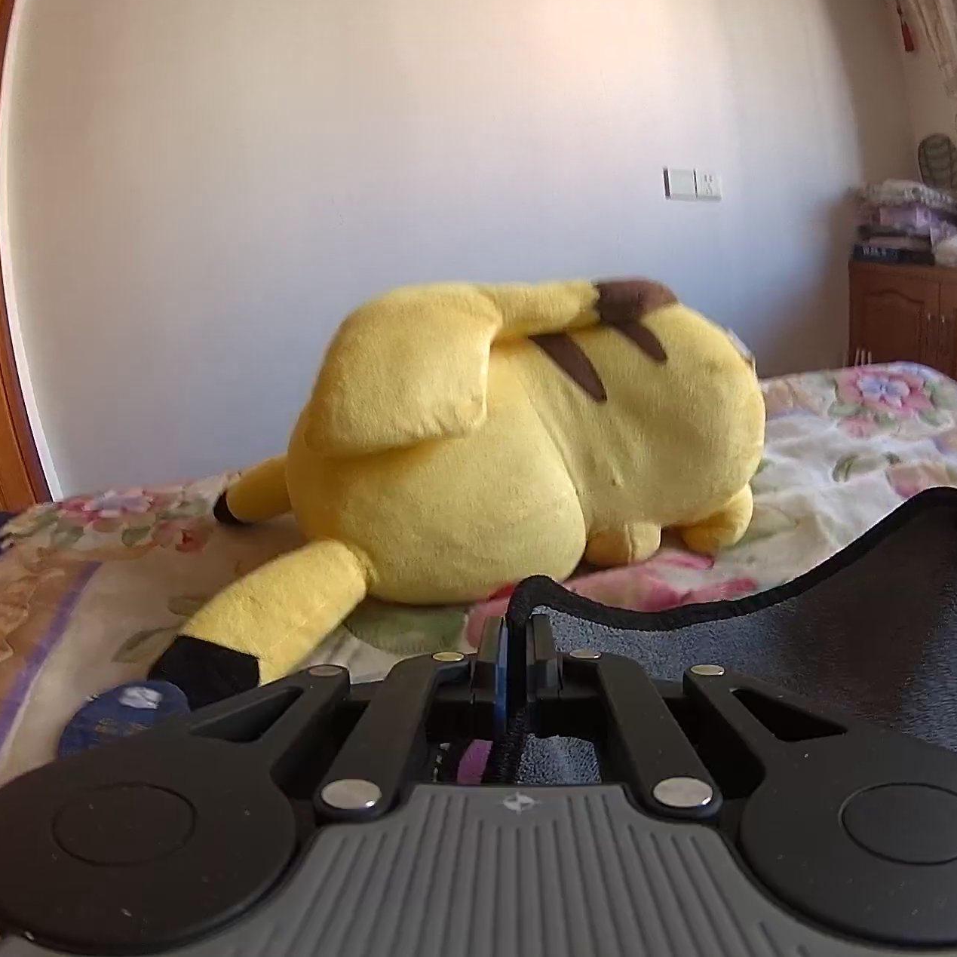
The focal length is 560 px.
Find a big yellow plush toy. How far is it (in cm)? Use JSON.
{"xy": [480, 437], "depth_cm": 36.5}
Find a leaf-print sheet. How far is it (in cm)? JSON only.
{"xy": [99, 581], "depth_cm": 40.2}
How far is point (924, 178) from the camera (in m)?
1.342
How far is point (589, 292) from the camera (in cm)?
40.8
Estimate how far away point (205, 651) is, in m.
0.271
